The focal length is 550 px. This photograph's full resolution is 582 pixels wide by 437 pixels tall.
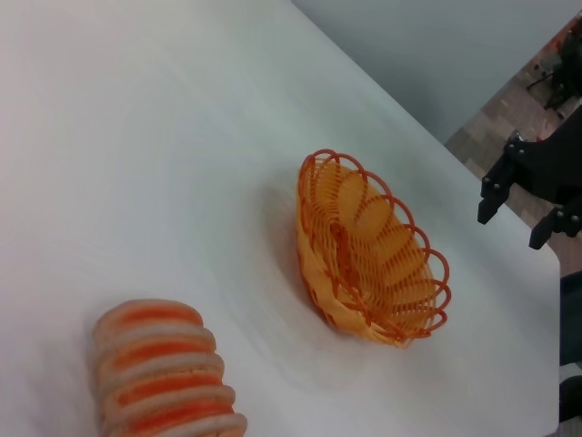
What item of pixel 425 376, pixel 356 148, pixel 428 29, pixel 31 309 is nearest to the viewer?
pixel 31 309

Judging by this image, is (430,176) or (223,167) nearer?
(223,167)

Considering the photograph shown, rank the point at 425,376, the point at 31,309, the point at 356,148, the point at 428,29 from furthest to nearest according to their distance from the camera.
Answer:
the point at 428,29
the point at 356,148
the point at 425,376
the point at 31,309

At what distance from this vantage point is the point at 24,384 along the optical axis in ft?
0.783

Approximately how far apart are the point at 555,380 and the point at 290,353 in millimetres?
326

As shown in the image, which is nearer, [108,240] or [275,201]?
[108,240]

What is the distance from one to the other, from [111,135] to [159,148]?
36 mm

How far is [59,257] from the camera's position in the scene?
29.1 cm

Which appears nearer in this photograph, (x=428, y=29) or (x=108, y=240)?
(x=108, y=240)

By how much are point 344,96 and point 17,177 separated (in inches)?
18.68

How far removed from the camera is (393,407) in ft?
1.214

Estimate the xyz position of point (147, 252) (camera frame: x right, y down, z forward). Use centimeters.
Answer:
(-8.1, 1.9, 32.9)

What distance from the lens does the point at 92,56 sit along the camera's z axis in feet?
1.405

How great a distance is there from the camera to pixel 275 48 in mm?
670

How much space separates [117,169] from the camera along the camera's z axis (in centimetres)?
36.1

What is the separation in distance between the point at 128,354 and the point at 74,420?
3.5 centimetres

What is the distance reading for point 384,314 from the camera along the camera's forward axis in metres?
0.416

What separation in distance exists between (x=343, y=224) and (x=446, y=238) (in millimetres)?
191

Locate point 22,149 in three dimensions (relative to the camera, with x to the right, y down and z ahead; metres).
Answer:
(-0.152, -0.041, 0.324)

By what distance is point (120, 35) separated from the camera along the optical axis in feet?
1.555

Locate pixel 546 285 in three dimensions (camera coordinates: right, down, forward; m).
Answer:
(0.323, 0.080, 0.690)

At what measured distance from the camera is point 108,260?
30.9 centimetres
